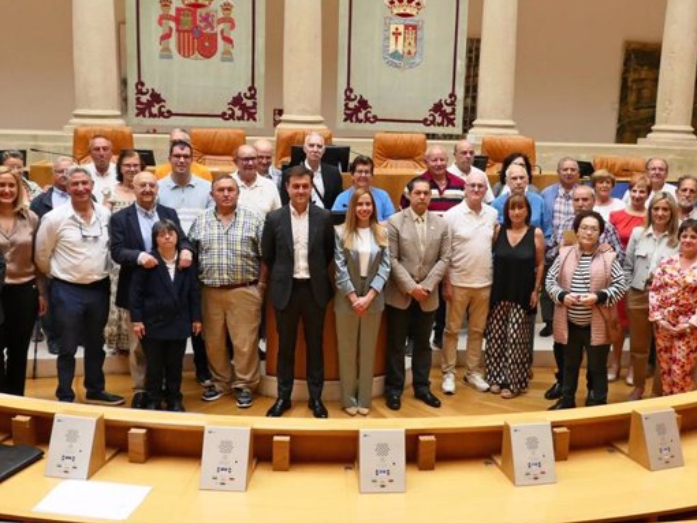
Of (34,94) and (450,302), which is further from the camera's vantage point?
(34,94)

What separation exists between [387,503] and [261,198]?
10.4ft

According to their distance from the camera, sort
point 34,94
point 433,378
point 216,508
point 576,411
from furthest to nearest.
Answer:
1. point 34,94
2. point 433,378
3. point 576,411
4. point 216,508

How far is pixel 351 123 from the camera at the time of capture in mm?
10835

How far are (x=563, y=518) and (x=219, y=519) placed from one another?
1263 mm

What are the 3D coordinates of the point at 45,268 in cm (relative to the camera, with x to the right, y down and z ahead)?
(-184, 4, 508)

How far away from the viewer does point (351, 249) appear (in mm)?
5254

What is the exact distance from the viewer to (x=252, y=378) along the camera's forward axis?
573cm

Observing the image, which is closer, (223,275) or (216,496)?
(216,496)

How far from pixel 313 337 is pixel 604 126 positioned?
13259 mm

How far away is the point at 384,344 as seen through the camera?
5.87 meters

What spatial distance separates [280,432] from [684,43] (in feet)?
35.2

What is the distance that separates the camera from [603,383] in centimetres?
546

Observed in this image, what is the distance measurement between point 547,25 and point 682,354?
1239 centimetres

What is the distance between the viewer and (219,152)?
10.1 meters

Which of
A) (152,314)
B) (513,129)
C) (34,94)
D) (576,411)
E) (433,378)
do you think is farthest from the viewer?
(34,94)

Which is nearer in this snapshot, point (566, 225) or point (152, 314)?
point (152, 314)

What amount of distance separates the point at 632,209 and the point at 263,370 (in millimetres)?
3016

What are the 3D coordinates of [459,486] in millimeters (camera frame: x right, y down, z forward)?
(442, 895, 3295)

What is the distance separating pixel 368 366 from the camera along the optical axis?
550cm

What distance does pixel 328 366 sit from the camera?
585cm

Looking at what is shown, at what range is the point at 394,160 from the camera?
10.2m

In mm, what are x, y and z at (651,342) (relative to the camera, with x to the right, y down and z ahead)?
(2238, 596, 6113)
